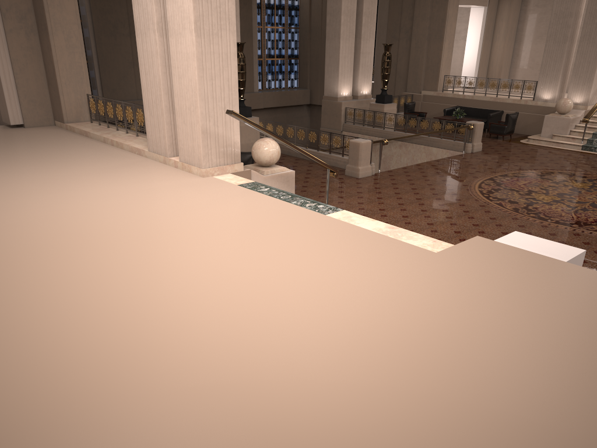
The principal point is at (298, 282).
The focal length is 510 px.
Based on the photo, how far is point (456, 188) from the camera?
438 inches

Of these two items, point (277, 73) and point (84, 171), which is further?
point (277, 73)

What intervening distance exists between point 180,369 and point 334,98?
642 inches

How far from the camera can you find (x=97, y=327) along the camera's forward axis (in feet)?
12.1

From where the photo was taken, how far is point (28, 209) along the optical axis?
20.3ft

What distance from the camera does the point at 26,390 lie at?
3.02m

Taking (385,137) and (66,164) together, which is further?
(385,137)

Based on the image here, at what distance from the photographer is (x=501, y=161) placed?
1373cm

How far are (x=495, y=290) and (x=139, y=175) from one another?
559cm

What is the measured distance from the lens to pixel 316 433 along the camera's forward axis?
2.73m

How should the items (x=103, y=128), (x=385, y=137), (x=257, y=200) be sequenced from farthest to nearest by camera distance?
(x=385, y=137) → (x=103, y=128) → (x=257, y=200)

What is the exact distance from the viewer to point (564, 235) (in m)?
8.47

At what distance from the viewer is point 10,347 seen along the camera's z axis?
344 centimetres

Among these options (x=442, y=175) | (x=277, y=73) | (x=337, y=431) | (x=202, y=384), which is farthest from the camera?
(x=277, y=73)

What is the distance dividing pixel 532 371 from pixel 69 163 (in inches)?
309

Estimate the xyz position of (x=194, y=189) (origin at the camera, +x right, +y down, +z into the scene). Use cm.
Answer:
(-144, -130, 711)

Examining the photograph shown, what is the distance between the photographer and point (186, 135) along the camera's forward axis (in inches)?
306

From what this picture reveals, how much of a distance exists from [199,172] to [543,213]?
6361mm

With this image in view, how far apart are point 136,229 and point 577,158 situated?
43.1 feet

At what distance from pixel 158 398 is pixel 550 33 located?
18.4 metres

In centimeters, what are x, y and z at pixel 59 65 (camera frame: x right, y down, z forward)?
(-516, -468, 1108)

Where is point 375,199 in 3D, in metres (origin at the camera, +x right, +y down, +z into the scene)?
(1.54, -1.66, 10.24)
